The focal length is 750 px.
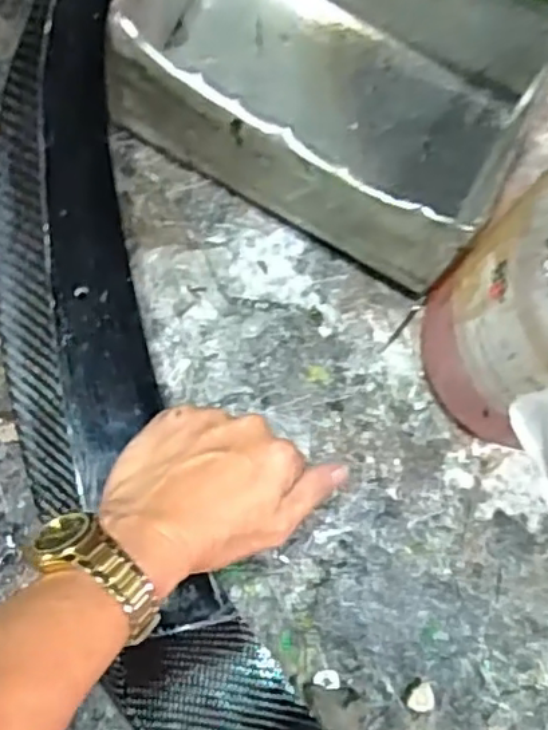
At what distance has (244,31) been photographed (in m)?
0.602

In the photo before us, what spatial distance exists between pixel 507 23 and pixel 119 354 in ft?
1.114

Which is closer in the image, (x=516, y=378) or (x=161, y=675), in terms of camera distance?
(x=161, y=675)

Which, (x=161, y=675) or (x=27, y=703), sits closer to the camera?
(x=27, y=703)

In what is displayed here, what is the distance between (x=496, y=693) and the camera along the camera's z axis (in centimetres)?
50.7

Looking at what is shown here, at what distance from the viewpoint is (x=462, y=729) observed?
496 millimetres

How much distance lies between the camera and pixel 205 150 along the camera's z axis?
531mm

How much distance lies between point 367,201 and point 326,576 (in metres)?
0.239

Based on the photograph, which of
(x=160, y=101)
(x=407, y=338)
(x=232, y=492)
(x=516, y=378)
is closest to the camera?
(x=232, y=492)

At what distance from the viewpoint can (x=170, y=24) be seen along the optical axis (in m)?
0.577

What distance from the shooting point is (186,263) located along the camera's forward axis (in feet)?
1.819

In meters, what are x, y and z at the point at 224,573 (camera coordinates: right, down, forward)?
(-0.033, 0.142, 0.491)

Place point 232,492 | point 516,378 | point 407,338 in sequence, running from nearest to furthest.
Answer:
point 232,492, point 516,378, point 407,338

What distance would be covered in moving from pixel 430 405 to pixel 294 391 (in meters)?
0.100

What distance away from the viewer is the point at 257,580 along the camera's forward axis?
0.497m

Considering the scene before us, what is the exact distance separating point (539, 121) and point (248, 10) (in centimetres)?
22.4

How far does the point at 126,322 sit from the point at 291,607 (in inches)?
8.76

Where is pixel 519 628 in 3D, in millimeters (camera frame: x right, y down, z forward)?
(175, 190, 525)

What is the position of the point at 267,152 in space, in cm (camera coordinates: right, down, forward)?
(-0.6, -11.8, 48.6)

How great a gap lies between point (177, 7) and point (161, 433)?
0.329 meters

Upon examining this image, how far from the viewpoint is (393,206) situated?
0.479 m

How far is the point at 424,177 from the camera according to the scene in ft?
1.946
